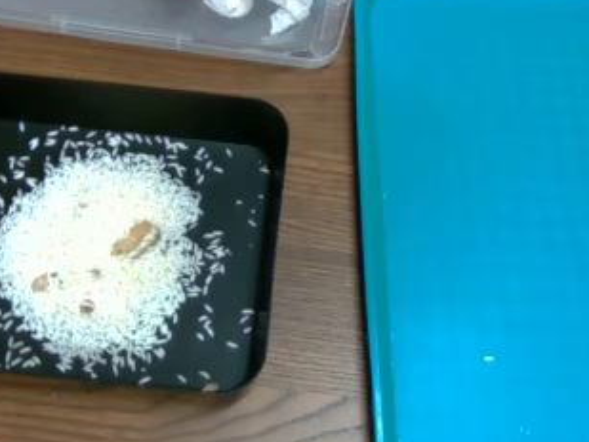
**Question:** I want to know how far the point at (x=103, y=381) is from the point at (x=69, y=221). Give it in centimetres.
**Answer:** 10.4

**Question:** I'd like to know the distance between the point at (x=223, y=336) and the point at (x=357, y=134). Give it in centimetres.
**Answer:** 16.9

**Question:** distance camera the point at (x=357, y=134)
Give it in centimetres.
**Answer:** 43.5

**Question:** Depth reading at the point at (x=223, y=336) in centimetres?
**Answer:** 36.5

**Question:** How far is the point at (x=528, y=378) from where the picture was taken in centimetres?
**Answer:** 36.6

